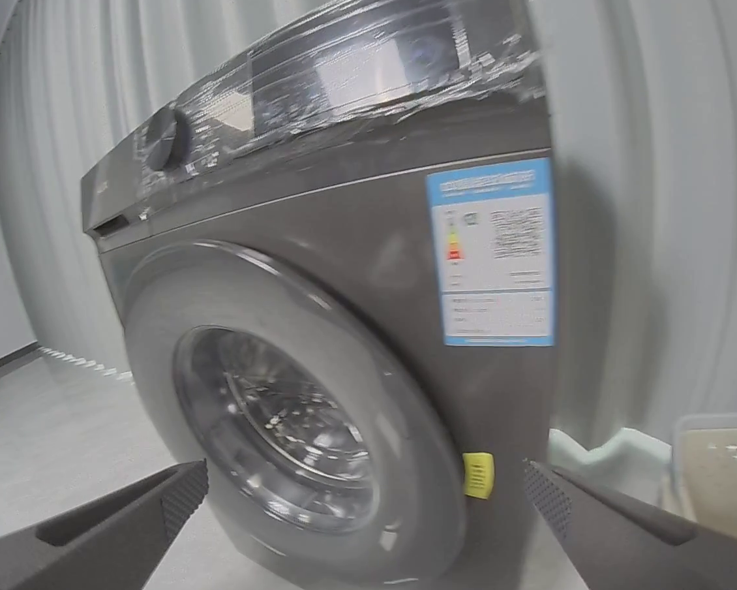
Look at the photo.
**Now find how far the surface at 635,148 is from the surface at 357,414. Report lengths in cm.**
70.3

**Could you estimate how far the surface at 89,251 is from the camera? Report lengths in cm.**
144.3

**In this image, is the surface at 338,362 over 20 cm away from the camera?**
Yes.

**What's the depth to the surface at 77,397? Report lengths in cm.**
154.9

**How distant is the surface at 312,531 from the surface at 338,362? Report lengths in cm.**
30.7

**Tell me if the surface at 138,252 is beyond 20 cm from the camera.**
Yes.

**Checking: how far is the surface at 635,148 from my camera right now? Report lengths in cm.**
52.6

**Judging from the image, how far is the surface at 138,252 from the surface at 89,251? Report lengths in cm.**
161.9

